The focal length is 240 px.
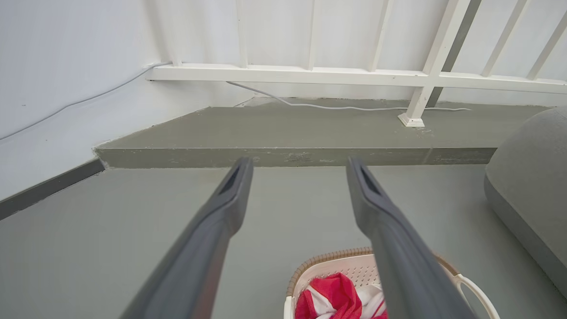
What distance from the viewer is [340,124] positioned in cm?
80.1

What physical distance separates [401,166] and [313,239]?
40.0 cm

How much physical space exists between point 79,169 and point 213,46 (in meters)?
0.528

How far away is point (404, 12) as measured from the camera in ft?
2.595

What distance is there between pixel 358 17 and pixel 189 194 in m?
0.795

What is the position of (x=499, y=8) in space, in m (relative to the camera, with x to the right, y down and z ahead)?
(0.746, -0.521, 0.744)

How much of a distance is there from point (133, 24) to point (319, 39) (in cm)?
57.4

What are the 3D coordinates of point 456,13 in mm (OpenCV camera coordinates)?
(462, -391, 591)

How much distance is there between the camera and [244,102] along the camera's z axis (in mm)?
896

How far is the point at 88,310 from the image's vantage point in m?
0.428

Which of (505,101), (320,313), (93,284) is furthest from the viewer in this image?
(505,101)

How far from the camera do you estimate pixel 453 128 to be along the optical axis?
2.654ft

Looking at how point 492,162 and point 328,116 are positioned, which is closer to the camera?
point 492,162

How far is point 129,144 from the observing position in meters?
0.677

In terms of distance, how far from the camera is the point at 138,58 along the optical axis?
24.28 inches

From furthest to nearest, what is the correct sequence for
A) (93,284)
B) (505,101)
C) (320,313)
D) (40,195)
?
(505,101), (40,195), (93,284), (320,313)

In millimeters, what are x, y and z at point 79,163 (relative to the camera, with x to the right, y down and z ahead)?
(-557, 11, 646)

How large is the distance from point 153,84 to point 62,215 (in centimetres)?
40.4

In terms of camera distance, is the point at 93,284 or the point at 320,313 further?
the point at 93,284

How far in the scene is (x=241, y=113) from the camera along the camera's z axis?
82.9 cm

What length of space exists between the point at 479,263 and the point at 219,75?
0.791 metres

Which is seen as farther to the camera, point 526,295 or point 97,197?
point 97,197

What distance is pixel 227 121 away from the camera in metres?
0.786
